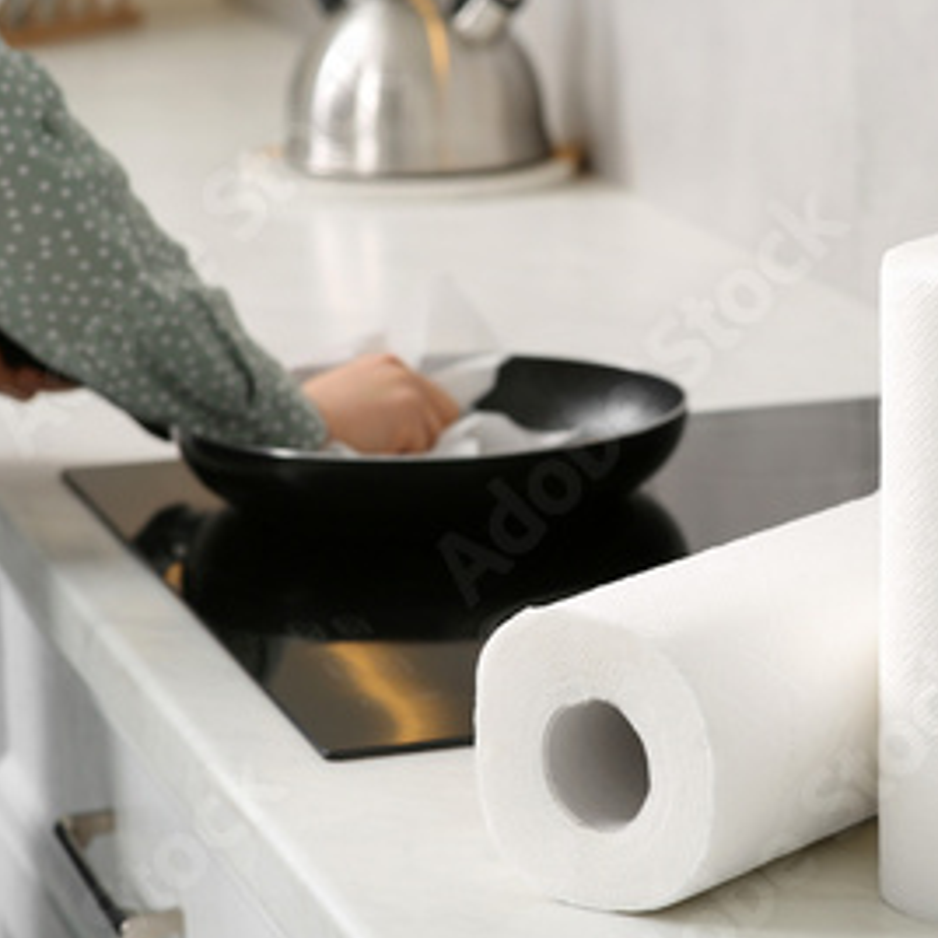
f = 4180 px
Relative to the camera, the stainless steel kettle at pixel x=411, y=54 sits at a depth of 2.85 m.
